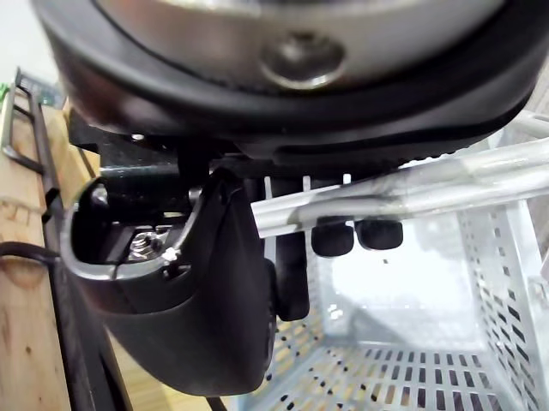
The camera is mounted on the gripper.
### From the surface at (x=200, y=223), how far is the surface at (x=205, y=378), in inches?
1.8 in

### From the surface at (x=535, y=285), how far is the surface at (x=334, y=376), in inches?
8.2 in

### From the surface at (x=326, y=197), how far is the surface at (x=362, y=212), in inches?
0.6 in

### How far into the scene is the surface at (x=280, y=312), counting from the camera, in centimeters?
11.5 cm

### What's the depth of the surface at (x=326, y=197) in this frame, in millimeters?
98 mm

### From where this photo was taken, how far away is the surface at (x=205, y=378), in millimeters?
69 mm

